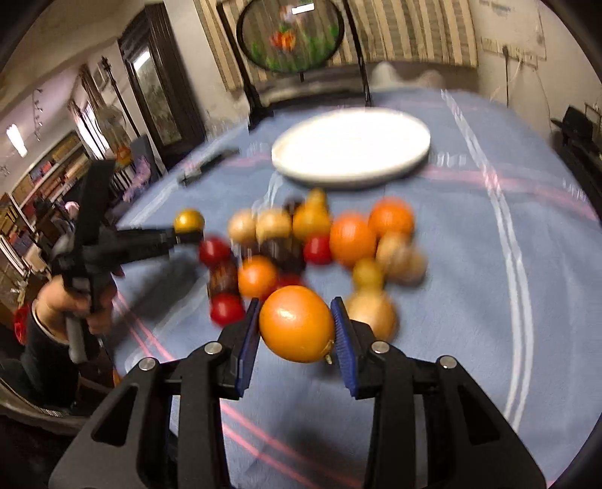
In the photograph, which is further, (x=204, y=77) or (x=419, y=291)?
(x=204, y=77)

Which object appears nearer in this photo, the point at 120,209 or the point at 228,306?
the point at 228,306

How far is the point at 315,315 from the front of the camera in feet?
0.33

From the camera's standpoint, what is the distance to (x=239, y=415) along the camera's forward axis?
128 millimetres

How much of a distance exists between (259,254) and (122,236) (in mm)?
128

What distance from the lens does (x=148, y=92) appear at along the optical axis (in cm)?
123.6

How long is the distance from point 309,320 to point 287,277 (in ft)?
0.27

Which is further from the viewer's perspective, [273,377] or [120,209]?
[120,209]

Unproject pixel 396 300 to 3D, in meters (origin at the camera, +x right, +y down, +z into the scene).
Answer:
(0.079, 0.044, 0.171)

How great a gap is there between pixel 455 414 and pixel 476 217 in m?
0.23

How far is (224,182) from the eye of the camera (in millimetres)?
403

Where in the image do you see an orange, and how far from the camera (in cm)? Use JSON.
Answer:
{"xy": [295, 327], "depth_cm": 9.5}

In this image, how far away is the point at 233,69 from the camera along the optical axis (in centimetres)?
108.9

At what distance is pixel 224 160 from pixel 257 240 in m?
0.31

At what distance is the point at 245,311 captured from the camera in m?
0.19

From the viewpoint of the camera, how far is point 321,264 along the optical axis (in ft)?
0.69

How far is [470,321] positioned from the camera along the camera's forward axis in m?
0.14

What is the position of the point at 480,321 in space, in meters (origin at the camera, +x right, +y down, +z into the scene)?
(0.141, 0.059, 0.131)
